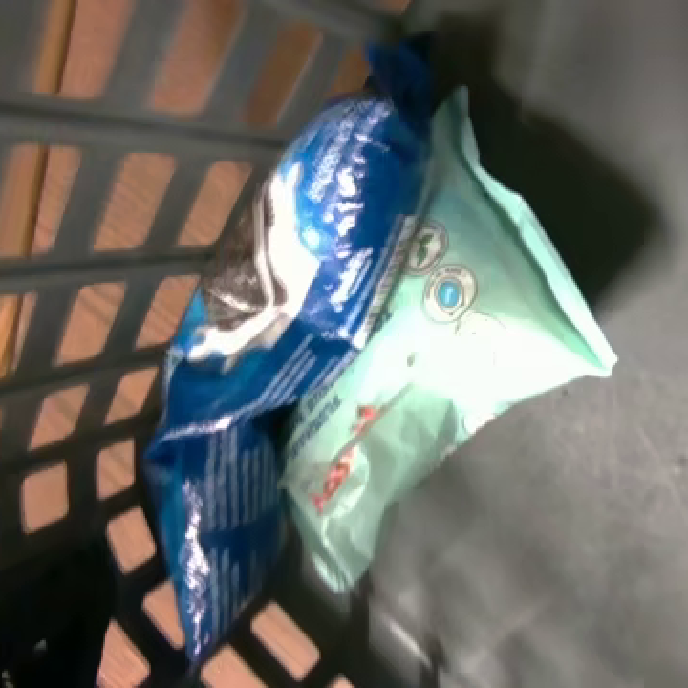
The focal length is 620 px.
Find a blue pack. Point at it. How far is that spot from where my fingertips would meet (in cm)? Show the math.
Where the fingertips would meet: at (397, 564), depth: about 9.5 cm
Blue pack: at (287, 304), depth: about 14.8 cm
Ahead = object depth - fingertip depth = 14.8 - 9.5 = 5.3 cm
Right of the fingertips: about -2.7 cm
Down from the fingertips: about -4.3 cm
Total distance = sqrt(ahead^2 + right^2 + down^2) = sqrt(5.3^2 + (-2.7)^2 + (-4.3)^2) = 7.3 cm
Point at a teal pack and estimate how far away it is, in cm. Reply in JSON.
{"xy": [486, 337], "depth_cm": 14.0}
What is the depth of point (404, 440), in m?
0.163
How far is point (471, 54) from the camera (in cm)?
16.0
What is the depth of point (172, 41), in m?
0.114
